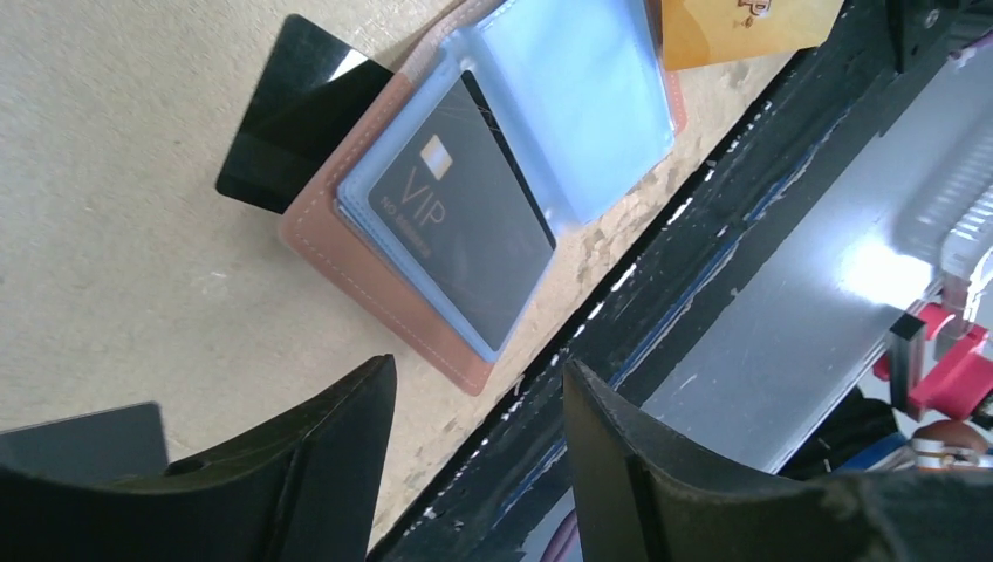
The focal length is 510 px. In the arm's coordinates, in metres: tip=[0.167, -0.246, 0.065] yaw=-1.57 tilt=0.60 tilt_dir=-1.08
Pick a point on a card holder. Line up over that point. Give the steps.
Card holder: pixel (560, 61)
Where the gripper would land: (439, 323)
Gap right in the image ≈ 0.059 m
Gap up in the image ≈ 0.073 m
Image right, in the arm's axes = (cos(yaw), sin(yaw)) = (cos(-1.57), sin(-1.57)) = (0.001, -1.000)
Image up, in the arm's axes = (-sin(yaw), cos(yaw)) = (1.000, 0.001)
Move = gap right × image right + gap up × image up = 0.059 × (0.001, -1.000) + 0.073 × (1.000, 0.001) = (0.073, -0.059) m
New position = tip + move = (0.167, -0.246) + (0.073, -0.059) = (0.240, -0.305) m
Distance to move = √(0.073² + (-0.059)²) = 0.094 m
Lined up already (within 0.02 m)? 0.094 ≥ 0.02, so no
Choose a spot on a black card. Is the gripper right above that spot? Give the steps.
Black card: pixel (450, 196)
Where the gripper would land: (439, 323)
Gap right in the image ≈ 0.009 m
Gap up in the image ≈ 0.041 m
Image right, in the arm's axes = (cos(yaw), sin(yaw)) = (cos(-1.57), sin(-1.57)) = (0.001, -1.000)
Image up, in the arm's axes = (-sin(yaw), cos(yaw)) = (1.000, 0.001)
Move = gap right × image right + gap up × image up = 0.009 × (0.001, -1.000) + 0.041 × (1.000, 0.001) = (0.041, -0.009) m
New position = tip + move = (0.167, -0.246) + (0.041, -0.009) = (0.208, -0.255) m
Distance to move = √(0.041² + (-0.009)²) = 0.042 m
Lined up (within 0.02 m)? 0.042 ≥ 0.02, so no
